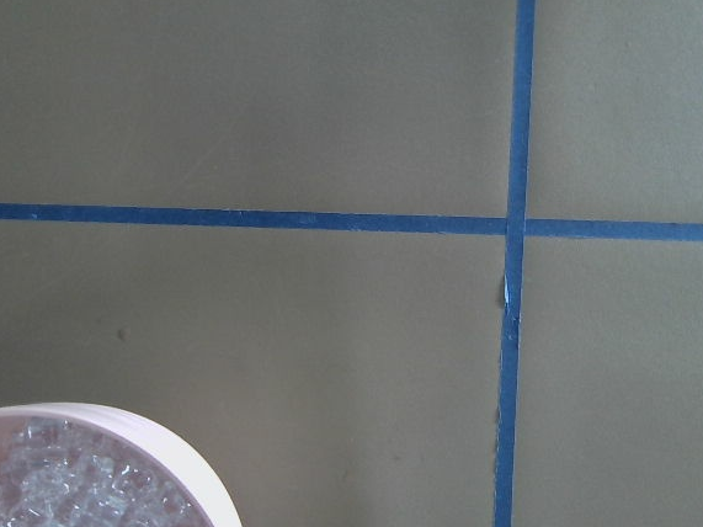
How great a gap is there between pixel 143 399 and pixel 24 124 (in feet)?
0.602

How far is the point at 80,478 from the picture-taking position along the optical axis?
307 mm

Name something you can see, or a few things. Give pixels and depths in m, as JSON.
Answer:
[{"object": "ice", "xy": [51, 506], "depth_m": 0.308}]

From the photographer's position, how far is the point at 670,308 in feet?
1.078

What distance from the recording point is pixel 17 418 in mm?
266

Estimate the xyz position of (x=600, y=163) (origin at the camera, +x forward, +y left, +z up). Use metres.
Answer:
(0.328, -0.143, 0.058)

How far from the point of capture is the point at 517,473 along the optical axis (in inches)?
13.25

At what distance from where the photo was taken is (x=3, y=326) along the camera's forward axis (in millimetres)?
351

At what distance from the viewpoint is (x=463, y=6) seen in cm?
32.9

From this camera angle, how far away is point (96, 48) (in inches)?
13.48

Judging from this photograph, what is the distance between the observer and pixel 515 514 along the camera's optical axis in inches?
13.29

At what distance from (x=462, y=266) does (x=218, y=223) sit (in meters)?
0.147

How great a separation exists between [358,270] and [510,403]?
11.8cm

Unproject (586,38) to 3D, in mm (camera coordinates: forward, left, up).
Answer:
(326, -135, 129)

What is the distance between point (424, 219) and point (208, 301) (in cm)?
13.8
